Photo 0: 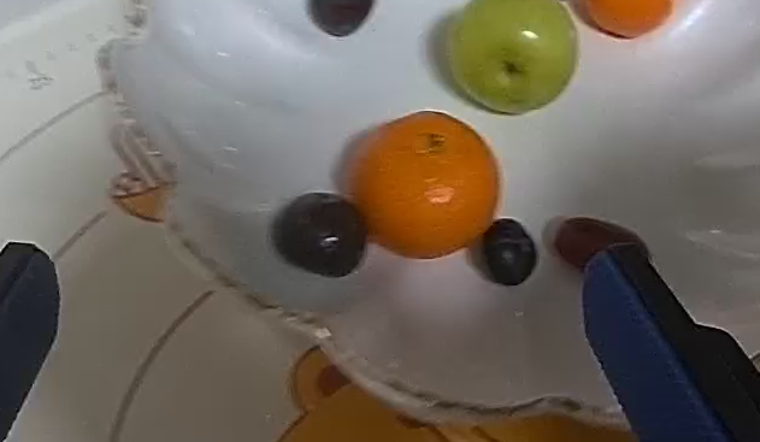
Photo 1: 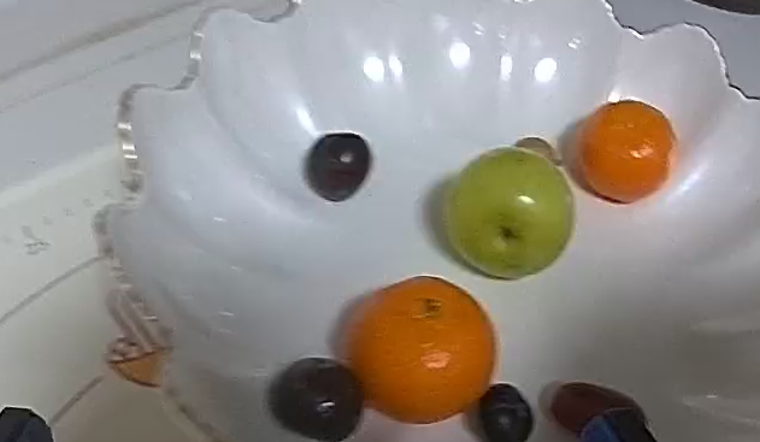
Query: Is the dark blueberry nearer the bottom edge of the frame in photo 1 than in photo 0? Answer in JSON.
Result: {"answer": "yes"}
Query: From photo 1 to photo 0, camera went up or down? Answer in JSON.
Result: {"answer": "down"}
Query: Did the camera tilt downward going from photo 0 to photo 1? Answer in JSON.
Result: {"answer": "no"}
